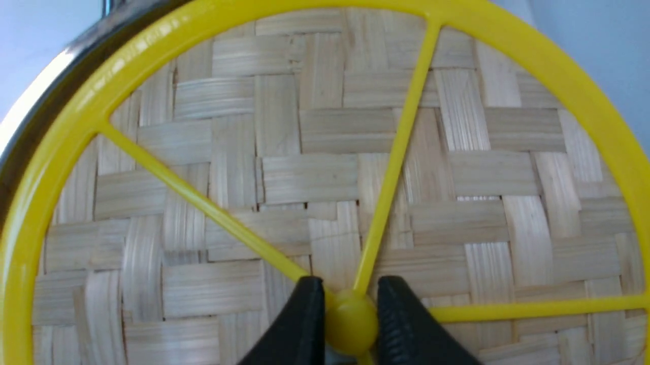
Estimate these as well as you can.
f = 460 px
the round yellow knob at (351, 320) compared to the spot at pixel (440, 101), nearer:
the round yellow knob at (351, 320)
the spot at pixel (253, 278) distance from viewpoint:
114 millimetres
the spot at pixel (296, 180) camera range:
116 millimetres
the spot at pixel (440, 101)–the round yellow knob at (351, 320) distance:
64 millimetres
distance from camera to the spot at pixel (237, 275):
115 millimetres
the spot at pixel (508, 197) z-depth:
120 millimetres
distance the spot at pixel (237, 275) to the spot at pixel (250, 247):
8 millimetres
